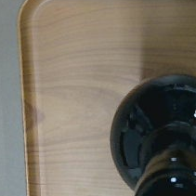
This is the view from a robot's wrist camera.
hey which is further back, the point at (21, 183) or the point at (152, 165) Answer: The point at (21, 183).
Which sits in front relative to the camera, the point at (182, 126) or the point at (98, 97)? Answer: The point at (182, 126).
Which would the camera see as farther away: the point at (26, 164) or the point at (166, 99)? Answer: The point at (26, 164).
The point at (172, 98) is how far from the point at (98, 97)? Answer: About 18.3cm.
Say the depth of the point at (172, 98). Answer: About 21.3cm.
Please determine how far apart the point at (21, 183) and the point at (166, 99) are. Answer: About 24.2cm.
